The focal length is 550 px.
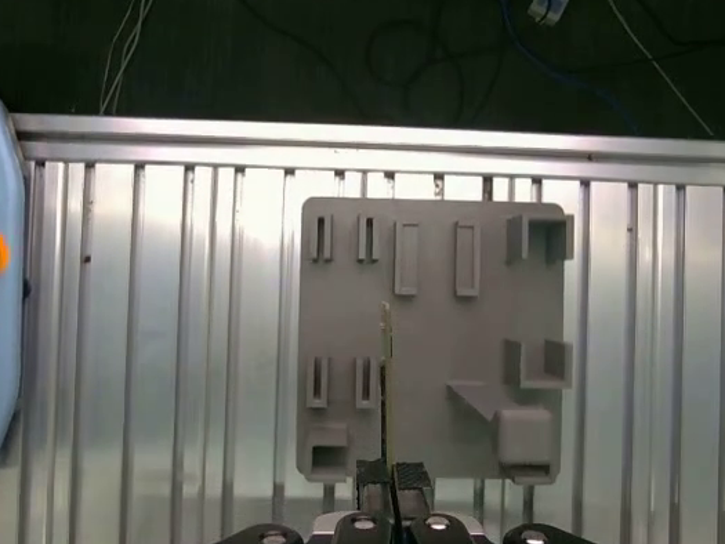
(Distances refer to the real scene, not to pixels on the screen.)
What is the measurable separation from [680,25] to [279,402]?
140.3 centimetres

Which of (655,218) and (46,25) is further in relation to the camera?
(46,25)

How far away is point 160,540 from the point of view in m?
0.422

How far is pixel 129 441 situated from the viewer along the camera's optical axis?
1.394 ft

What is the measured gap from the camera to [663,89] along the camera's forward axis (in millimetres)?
1313

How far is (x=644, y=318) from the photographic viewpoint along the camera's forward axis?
443 millimetres

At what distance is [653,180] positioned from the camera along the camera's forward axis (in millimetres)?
447

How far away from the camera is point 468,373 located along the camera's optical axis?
0.429 metres

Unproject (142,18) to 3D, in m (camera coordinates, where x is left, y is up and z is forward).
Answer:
(0.520, 0.600, 1.282)

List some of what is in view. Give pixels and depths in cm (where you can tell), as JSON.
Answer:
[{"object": "ram", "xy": [387, 366]}, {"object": "plate", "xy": [467, 352], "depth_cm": 42.9}]

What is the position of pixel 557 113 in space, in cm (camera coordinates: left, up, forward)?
(-46.1, 37.5, 130.2)

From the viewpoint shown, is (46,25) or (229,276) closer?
(229,276)

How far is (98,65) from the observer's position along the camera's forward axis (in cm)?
127.4

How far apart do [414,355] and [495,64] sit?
1.071m

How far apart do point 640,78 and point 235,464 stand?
1.322 meters

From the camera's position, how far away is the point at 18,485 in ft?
1.373

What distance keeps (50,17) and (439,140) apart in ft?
4.146
